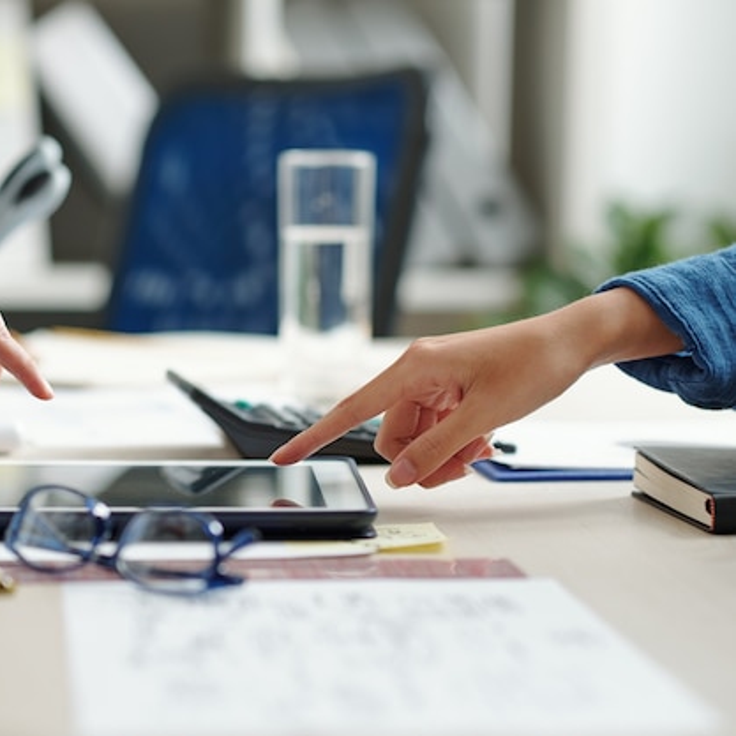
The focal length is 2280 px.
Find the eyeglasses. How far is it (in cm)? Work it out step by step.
Pixel: (136, 548)
Opposite edges: (11, 523), (255, 540)
Apparent size = sqrt((255 - 11)**2 + (540 - 523)**2) = 245 px
Actual size ~ 10.8 cm
Distance = focal length * actual size / apparent size = 2280 * 10.8 / 245 = 100.5 cm
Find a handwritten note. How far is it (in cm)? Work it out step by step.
Pixel: (360, 664)
Opposite edges: (69, 653), (710, 712)
Apparent size = sqrt((710 - 69)**2 + (712 - 653)**2) = 644 px
Actual size ~ 24.8 cm
Distance = focal length * actual size / apparent size = 2280 * 24.8 / 644 = 87.8 cm
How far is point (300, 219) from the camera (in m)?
1.590
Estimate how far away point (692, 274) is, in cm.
115.3
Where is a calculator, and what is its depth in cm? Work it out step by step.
Pixel: (276, 426)
Opposite edges: (170, 382), (385, 459)
Apparent size = sqrt((385 - 170)**2 + (459 - 382)**2) = 228 px
Actual size ~ 12.6 cm
Distance = focal length * actual size / apparent size = 2280 * 12.6 / 228 = 126.0 cm
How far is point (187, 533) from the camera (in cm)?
102.2
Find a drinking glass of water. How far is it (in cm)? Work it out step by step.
Pixel: (325, 269)
Opposite edges: (323, 401), (327, 149)
Apparent size = sqrt((327 - 323)**2 + (401 - 149)**2) = 252 px
Actual size ~ 17.6 cm
Distance = focal length * actual size / apparent size = 2280 * 17.6 / 252 = 159.2 cm
